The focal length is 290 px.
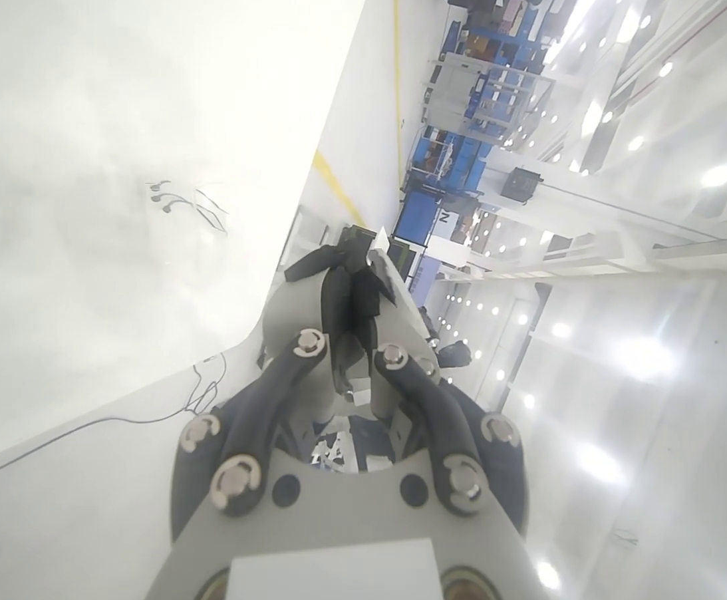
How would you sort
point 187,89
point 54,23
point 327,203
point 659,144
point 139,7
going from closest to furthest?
1. point 54,23
2. point 139,7
3. point 187,89
4. point 327,203
5. point 659,144

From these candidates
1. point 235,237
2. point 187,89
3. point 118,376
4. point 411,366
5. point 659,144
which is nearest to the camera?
point 411,366

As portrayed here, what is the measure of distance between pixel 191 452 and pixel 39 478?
144.6 centimetres

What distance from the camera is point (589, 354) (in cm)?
467.0

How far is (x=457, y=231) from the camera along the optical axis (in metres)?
6.687

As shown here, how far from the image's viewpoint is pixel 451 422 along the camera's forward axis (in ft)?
0.247

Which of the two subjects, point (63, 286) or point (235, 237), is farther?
point (235, 237)

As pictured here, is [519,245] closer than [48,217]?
No

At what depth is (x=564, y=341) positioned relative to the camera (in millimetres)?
5048

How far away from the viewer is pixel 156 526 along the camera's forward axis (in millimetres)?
1824

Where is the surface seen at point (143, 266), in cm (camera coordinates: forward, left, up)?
(24.0, 18.2, 2.9)

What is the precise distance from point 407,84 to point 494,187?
298.8 centimetres

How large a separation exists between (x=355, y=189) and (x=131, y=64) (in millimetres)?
3113

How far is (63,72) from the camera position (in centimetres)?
14.3

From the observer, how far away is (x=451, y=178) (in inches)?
221.81

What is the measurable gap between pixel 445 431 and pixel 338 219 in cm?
301.8

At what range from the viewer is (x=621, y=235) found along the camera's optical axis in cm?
471.7

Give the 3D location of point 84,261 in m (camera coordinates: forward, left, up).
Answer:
(0.194, 0.187, 0.027)

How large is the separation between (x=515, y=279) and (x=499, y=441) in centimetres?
734.1

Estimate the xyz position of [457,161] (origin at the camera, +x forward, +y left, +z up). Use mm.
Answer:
(5524, -1791, 2664)

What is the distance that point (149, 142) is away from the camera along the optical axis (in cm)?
20.1

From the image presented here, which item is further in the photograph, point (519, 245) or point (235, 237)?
point (519, 245)

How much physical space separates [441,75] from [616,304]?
14.857 ft
